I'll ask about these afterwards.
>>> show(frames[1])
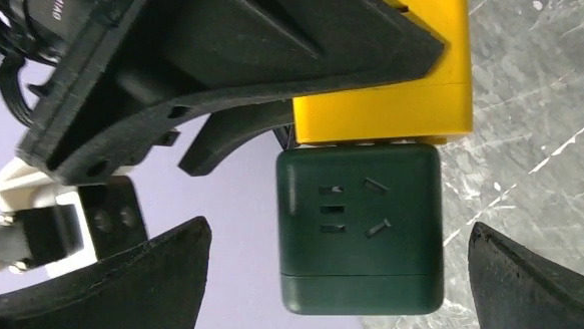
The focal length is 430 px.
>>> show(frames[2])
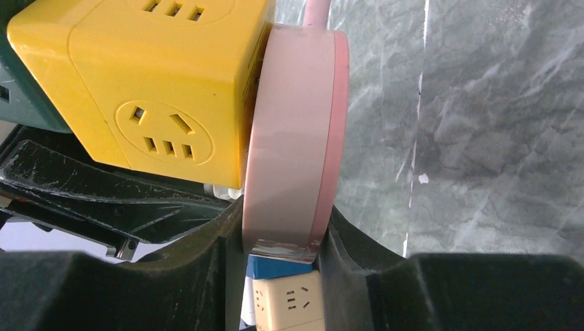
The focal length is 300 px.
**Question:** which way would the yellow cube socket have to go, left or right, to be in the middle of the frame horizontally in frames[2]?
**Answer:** right

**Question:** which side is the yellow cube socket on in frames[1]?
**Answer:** right

